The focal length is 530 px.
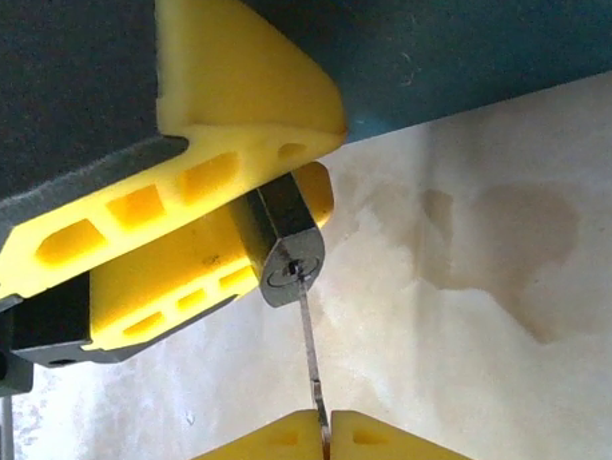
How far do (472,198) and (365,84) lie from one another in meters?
0.034

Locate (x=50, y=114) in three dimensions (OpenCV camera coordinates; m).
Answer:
(-0.035, -0.016, 0.072)

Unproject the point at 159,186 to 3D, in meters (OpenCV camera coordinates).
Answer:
(-0.022, -0.006, 0.080)

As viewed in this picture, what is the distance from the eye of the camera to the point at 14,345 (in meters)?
0.110

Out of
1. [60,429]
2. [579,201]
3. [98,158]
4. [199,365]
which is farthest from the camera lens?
[60,429]

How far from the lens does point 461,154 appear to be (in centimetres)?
12.1

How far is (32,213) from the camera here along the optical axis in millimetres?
71

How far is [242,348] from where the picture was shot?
0.173 meters

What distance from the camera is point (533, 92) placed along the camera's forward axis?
11.0cm

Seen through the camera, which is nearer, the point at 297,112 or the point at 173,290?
the point at 297,112

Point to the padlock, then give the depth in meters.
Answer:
(289, 248), 0.094 meters

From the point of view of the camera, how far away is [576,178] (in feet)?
0.318

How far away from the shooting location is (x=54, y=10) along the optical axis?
78 millimetres

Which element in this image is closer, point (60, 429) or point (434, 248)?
point (434, 248)

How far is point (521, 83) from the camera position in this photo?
10.5cm

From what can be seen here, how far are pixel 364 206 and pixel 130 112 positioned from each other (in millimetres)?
82

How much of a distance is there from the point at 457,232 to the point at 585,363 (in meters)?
0.039

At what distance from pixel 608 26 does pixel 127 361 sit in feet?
0.766
